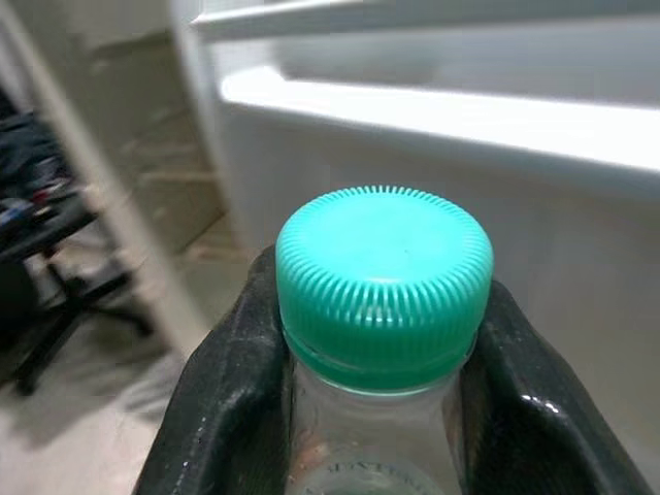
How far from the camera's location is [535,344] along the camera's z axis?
61mm

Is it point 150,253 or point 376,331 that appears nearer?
point 376,331

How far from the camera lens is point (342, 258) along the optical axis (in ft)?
0.198

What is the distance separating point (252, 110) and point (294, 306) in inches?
9.38

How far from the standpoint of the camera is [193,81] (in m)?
0.287

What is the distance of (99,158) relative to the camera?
67.4 cm

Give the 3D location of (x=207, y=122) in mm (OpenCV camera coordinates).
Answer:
(-86, -88, 302)

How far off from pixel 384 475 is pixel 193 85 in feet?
0.922

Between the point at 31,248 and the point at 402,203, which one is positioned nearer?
the point at 402,203

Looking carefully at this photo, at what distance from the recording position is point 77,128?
0.639m

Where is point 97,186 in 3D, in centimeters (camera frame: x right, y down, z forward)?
(-37.3, -9.3, 67.8)

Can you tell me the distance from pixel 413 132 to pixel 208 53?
177 millimetres

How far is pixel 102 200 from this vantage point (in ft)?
2.259

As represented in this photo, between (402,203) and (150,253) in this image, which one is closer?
(402,203)

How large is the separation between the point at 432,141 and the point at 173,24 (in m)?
0.203

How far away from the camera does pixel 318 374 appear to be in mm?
63

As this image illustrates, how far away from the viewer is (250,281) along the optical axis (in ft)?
0.241

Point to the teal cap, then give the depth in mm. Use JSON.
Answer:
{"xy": [385, 278], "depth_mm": 57}
